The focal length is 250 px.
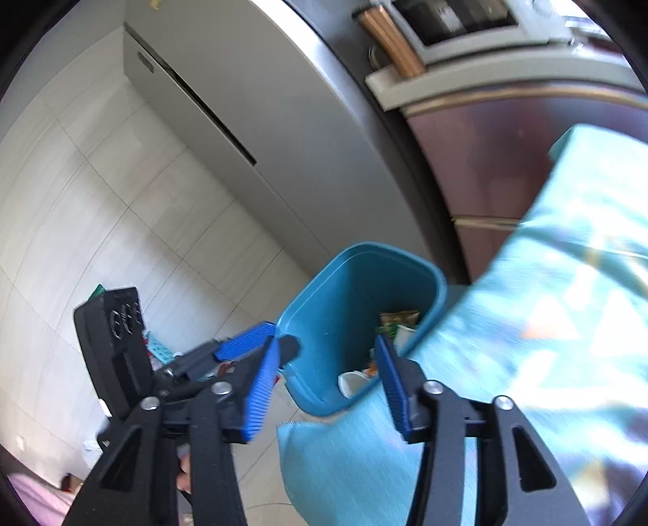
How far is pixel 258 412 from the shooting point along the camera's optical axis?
0.079m

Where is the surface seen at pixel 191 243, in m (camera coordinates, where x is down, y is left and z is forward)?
(-0.184, 0.662, 1.093)

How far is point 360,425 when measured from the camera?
0.443ft

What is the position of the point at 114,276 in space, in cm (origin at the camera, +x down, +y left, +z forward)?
(-1.7, 101.0, 86.7)

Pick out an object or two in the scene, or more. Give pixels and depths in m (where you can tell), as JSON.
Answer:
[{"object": "bin", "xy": [324, 308], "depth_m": 0.407}, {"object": "teal cloth", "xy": [527, 324]}]

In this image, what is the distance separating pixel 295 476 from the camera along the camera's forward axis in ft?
0.444

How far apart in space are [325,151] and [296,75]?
0.217 m

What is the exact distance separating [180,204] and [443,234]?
1.150 m

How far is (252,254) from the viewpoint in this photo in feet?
4.262

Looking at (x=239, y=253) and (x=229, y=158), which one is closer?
(x=229, y=158)

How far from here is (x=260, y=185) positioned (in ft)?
2.962

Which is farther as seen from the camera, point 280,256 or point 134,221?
point 280,256

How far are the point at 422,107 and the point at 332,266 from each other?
1.295 feet

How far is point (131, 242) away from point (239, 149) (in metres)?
0.691

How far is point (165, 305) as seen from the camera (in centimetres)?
104.6

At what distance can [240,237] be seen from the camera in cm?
125.2

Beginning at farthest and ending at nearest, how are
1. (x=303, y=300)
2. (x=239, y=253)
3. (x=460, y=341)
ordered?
(x=239, y=253), (x=303, y=300), (x=460, y=341)

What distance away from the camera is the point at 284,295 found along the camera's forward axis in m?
1.438
